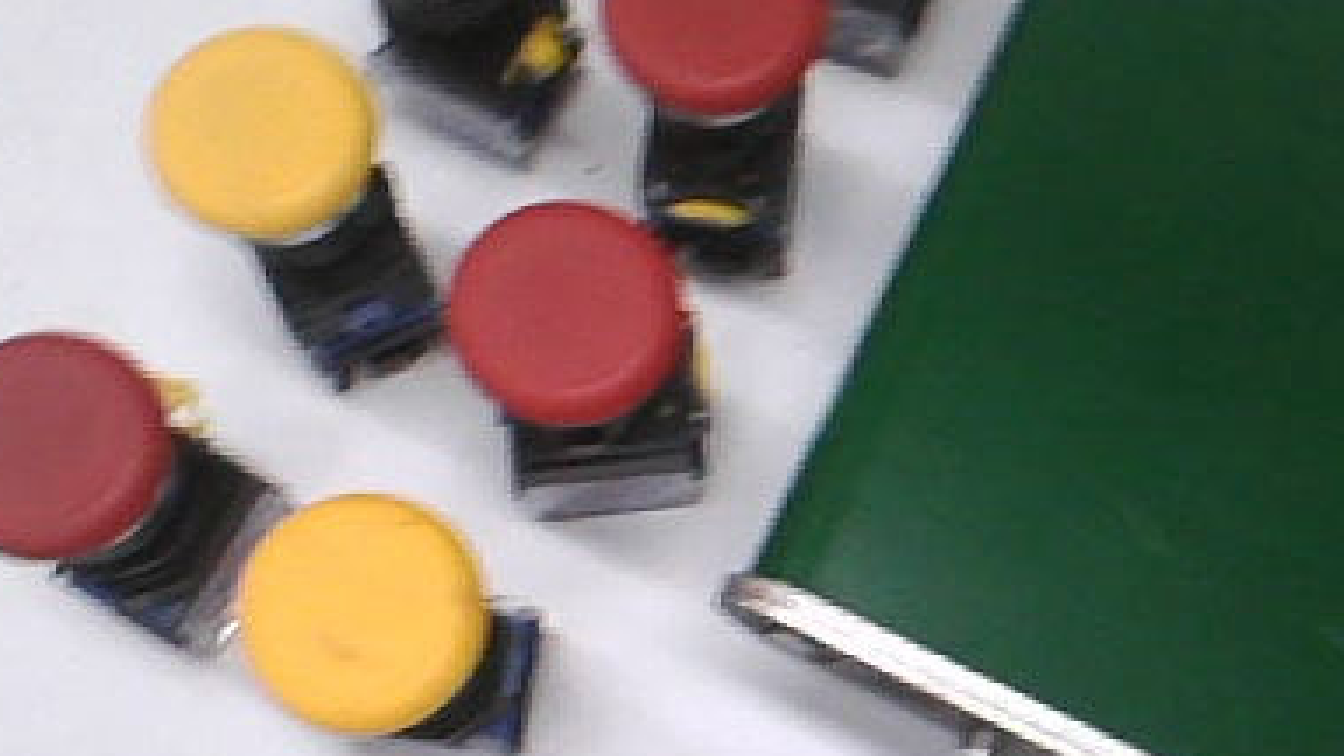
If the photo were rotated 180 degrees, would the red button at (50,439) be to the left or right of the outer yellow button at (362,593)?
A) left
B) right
B
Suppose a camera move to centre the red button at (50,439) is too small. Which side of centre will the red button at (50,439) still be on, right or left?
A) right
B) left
B
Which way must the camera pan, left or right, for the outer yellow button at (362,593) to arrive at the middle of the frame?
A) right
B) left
B
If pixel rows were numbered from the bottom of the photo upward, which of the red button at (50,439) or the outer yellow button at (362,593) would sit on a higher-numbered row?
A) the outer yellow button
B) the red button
B
